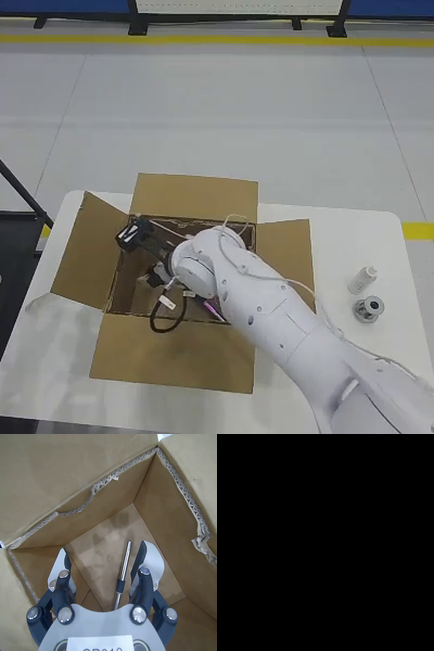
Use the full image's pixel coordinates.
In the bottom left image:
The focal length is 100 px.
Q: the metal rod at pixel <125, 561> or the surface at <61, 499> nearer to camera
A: surface at <61, 499>
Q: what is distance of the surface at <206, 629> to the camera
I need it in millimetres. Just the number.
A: 168
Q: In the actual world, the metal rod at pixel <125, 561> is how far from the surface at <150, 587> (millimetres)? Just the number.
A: 180
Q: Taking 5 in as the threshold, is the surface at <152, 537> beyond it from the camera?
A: yes
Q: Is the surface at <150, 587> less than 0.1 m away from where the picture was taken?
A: yes
